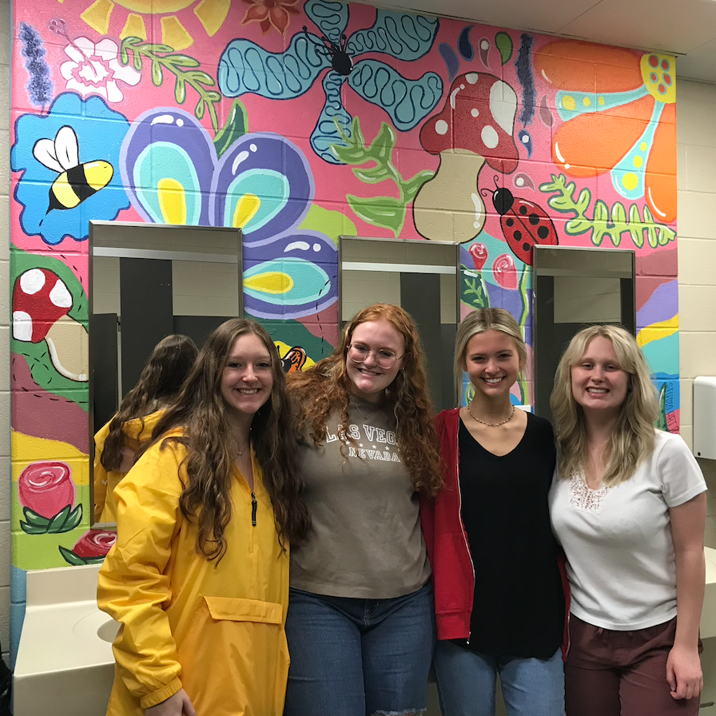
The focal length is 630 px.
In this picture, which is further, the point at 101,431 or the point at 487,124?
the point at 487,124

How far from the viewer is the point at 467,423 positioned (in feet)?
5.65

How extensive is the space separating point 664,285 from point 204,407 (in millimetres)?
2030

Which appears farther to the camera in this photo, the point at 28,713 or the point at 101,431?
the point at 101,431

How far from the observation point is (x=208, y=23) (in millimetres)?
2039

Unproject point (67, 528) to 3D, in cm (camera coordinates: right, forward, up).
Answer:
(-89, 191, -52)

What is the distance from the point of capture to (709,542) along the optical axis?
111 inches

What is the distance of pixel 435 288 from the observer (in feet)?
7.51

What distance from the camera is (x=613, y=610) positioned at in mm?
1510

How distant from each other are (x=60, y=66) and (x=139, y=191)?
424mm

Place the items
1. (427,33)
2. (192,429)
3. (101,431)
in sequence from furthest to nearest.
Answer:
(427,33), (101,431), (192,429)

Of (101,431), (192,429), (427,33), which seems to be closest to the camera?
(192,429)

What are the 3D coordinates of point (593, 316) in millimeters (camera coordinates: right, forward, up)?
(935, 2484, 163)

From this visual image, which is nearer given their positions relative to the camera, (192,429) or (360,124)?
(192,429)

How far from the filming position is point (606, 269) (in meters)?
2.50

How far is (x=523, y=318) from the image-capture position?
241cm

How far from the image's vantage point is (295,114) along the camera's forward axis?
2.13 metres

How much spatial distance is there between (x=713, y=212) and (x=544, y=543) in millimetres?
1981

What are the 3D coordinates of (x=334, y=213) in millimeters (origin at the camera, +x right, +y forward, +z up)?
(-82, 2176, 502)

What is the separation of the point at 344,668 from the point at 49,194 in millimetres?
1568

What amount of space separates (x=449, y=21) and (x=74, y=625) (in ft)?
7.74

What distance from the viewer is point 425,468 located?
1.58 m

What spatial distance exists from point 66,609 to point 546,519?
141 cm
